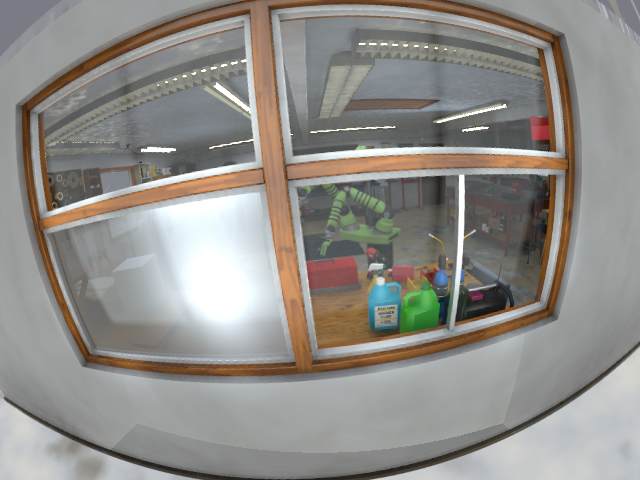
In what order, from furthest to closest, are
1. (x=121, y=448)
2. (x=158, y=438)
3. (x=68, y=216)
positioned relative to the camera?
(x=121, y=448)
(x=158, y=438)
(x=68, y=216)

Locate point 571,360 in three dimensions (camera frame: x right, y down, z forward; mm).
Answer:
(1502, 719, 1001)

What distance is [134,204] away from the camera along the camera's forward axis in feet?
2.375

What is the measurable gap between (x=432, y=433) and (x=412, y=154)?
129.2 cm

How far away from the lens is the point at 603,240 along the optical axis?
787mm

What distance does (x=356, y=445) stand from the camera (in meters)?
1.020

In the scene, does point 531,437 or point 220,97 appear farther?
point 220,97

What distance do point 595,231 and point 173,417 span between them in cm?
212.0

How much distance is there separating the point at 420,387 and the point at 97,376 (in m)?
1.478

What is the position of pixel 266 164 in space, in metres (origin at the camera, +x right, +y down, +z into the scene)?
(-0.145, -0.205, 0.706)

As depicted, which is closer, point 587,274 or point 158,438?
point 587,274

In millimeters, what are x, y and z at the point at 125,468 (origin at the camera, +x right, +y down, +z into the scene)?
(-1351, 1587, 1041)

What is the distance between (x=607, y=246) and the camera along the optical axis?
0.798m

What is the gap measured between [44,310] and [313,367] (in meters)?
1.293

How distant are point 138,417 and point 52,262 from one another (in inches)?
34.13

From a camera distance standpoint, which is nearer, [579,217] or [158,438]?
[579,217]

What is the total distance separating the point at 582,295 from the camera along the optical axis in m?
0.862

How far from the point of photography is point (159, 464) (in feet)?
3.653

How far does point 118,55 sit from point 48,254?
0.876m

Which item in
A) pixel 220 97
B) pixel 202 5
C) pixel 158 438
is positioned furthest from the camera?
pixel 220 97

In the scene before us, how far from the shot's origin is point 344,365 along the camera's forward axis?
90.7cm

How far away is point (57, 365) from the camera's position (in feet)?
2.858

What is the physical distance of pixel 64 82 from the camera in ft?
1.843
